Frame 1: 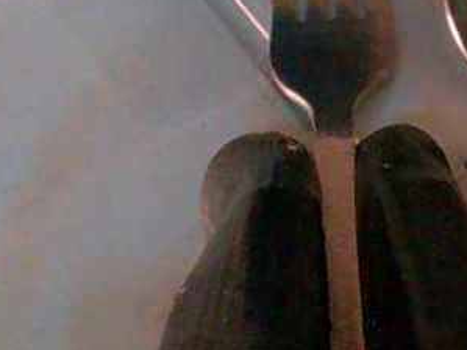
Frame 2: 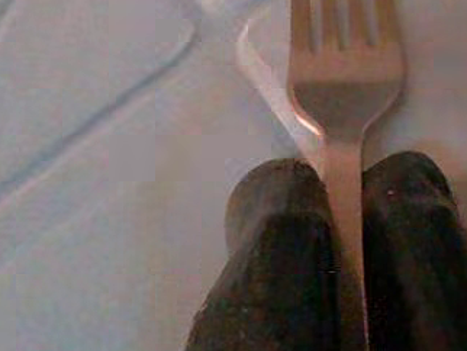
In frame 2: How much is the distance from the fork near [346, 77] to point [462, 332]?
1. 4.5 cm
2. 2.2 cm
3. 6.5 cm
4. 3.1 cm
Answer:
3
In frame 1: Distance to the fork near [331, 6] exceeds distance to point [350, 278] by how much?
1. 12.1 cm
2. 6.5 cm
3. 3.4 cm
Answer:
3
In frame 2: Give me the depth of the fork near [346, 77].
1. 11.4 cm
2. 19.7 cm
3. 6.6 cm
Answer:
1
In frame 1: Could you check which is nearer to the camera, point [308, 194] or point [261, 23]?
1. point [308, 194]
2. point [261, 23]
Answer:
1
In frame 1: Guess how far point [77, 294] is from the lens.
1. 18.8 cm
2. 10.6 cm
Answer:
2
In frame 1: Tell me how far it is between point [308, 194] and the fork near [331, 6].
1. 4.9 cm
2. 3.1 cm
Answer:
1
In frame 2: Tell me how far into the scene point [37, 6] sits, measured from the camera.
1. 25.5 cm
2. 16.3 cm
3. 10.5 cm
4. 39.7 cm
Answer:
2
